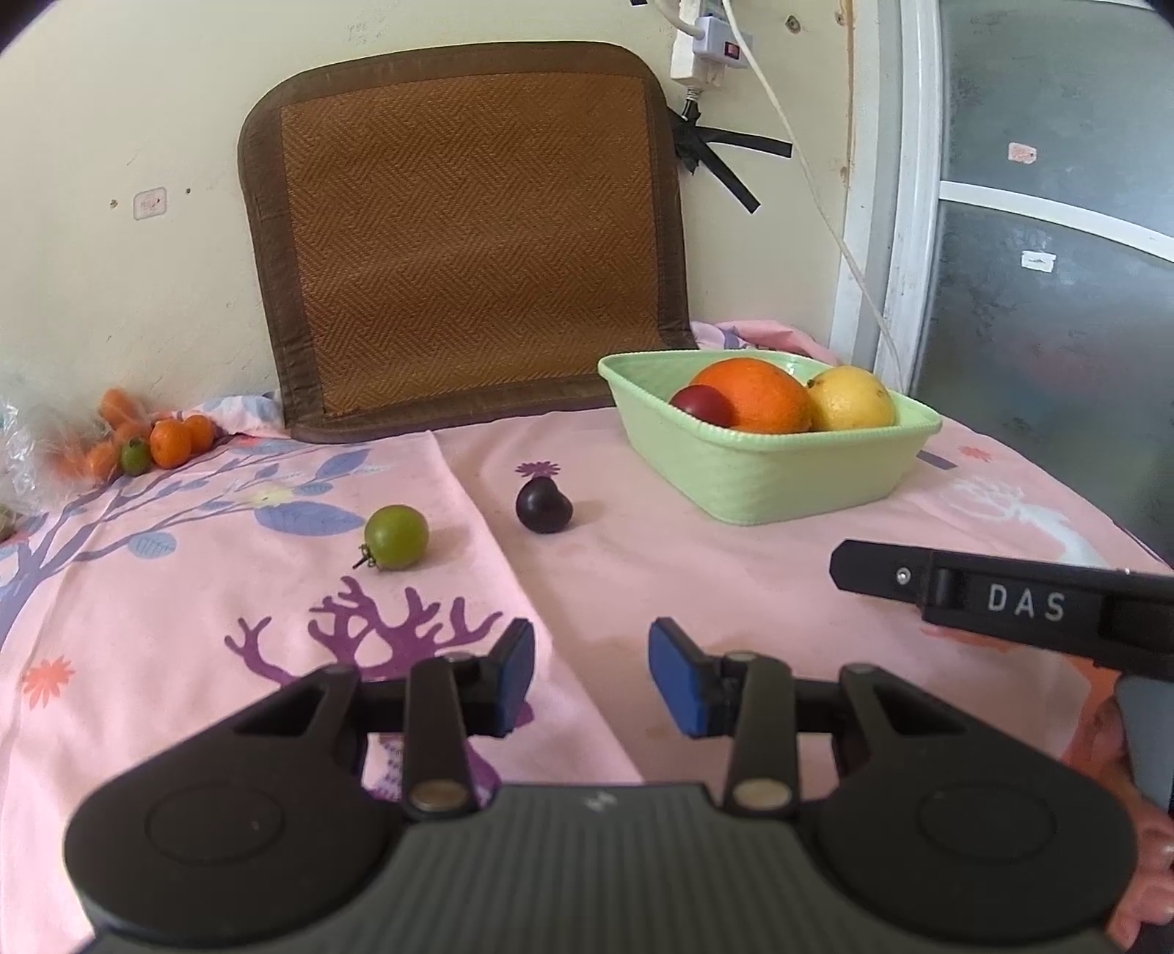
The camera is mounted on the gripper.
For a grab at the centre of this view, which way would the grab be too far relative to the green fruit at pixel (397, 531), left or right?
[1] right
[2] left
1

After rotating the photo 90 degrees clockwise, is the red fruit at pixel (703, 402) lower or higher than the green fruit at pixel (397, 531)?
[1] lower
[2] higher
1

